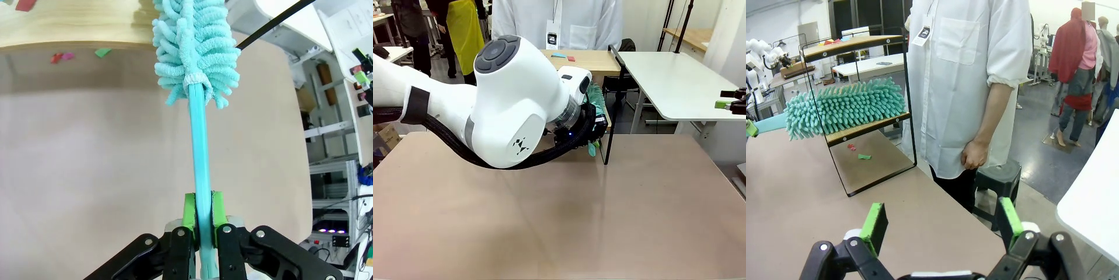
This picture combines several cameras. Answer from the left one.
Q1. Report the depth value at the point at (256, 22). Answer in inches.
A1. 59.2 in

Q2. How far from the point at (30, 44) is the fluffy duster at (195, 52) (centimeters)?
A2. 16.7 cm

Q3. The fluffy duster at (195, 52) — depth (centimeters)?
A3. 12.7 cm

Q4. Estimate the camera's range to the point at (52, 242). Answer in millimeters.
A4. 257 mm

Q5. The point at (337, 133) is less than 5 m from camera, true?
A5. yes

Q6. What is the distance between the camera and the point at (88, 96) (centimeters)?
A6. 32.1 cm

